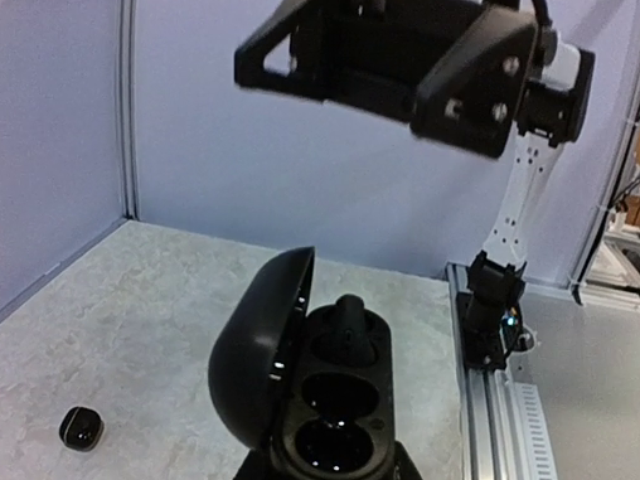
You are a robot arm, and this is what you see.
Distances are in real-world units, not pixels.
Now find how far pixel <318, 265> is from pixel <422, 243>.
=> Around 8.7 inches.
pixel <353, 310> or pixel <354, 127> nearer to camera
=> Pixel <353, 310>.
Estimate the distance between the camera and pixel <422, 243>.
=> Around 34.0 inches.
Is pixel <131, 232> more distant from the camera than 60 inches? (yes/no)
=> No.
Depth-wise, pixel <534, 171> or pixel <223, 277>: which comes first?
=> Pixel <534, 171>.
